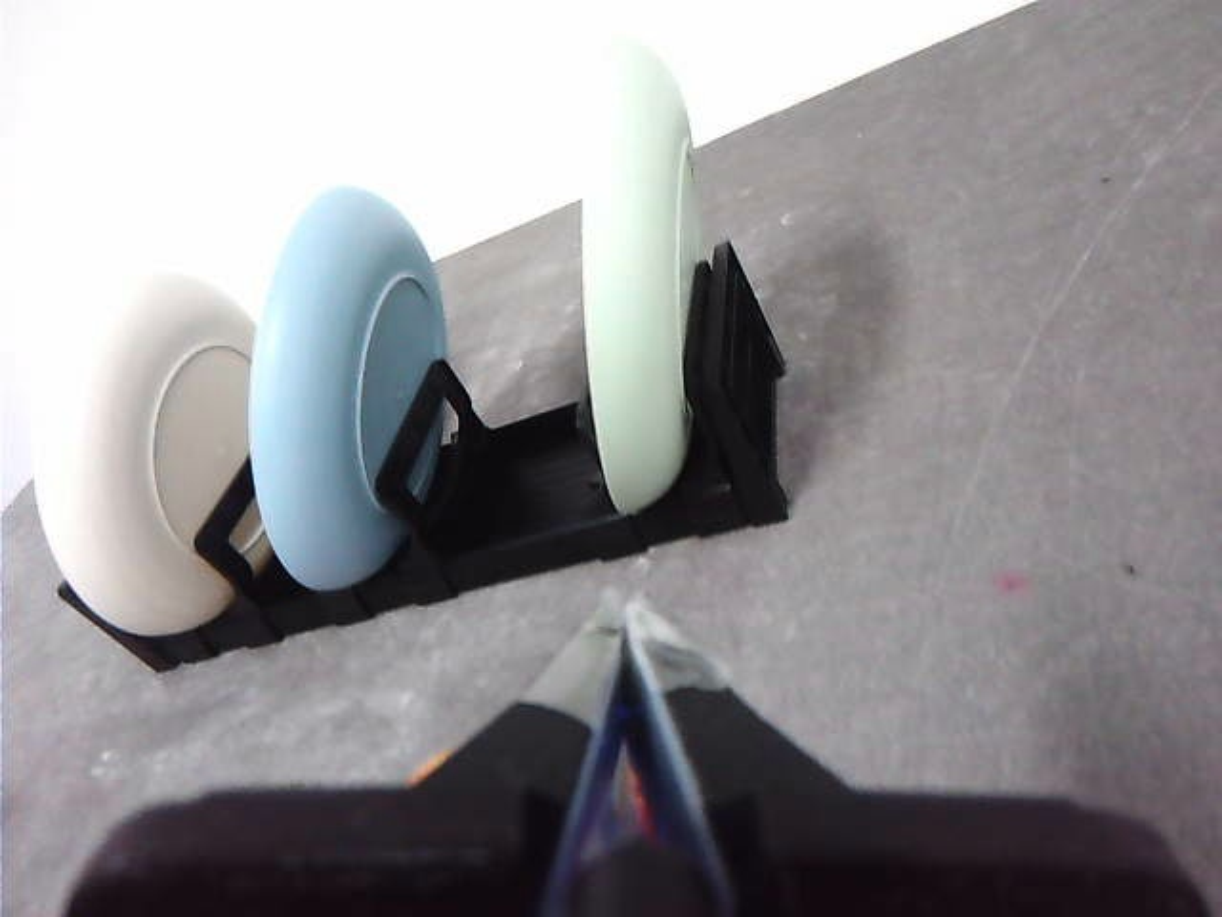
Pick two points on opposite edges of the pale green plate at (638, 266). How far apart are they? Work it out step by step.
Real size ~ 17.9 cm
Opposite edges: (637, 38), (650, 502)
Size in pixels = sqrt((650 - 637)**2 + (502 - 38)**2) = 464 px
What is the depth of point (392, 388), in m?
0.42
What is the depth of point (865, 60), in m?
0.69
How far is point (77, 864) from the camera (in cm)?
43.0
